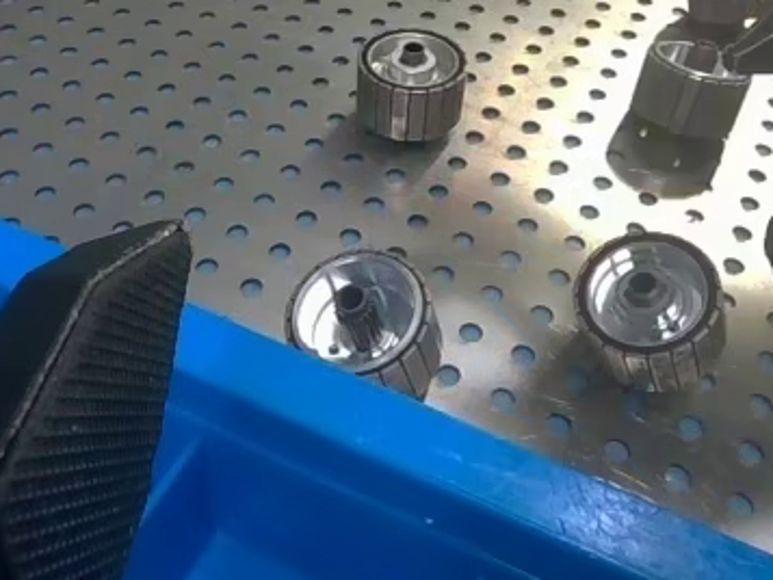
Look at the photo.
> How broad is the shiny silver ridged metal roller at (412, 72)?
About 0.034 metres.
